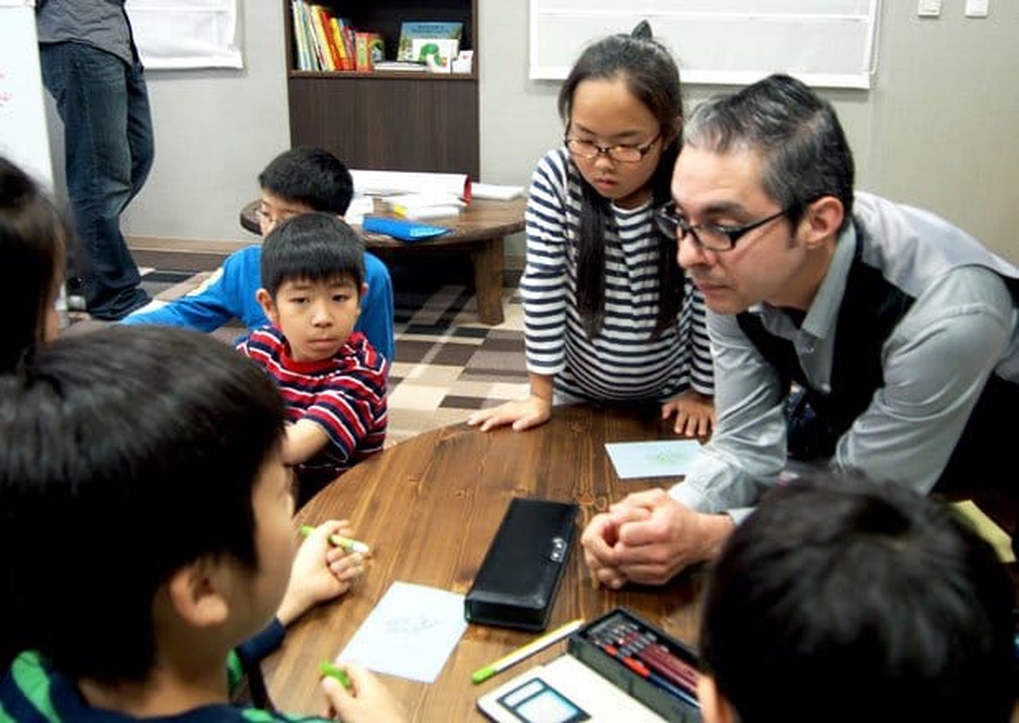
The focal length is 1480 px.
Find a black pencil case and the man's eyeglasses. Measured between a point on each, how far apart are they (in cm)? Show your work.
Black pencil case: pixel (523, 566), depth: about 160.3 cm
Man's eyeglasses: pixel (707, 230), depth: about 167.3 cm
Offset in the image plane: about 42.5 cm
Depth offset = 167.3 - 160.3 = 7.0 cm
Total distance = sqrt(offset in the image plane^2 + depth offset^2) = sqrt(42.5^2 + 7.0^2) = 43.1 cm
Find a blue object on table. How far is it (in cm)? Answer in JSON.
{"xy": [401, 229], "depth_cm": 390.6}
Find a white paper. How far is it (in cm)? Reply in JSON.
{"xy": [410, 633], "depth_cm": 152.1}
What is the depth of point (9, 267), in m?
1.564
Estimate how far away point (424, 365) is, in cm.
392.2
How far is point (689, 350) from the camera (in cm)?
222.7
